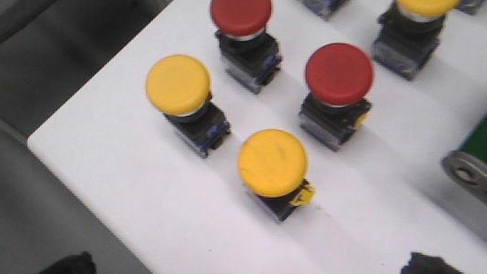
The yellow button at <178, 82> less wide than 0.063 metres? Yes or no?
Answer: yes
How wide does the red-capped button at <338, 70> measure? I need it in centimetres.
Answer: 3.9 centimetres
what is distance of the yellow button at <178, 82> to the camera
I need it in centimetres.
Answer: 26.4 centimetres
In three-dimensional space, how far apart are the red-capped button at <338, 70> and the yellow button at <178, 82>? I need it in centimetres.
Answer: 9.4 centimetres
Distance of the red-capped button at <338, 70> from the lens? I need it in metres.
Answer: 0.257 metres
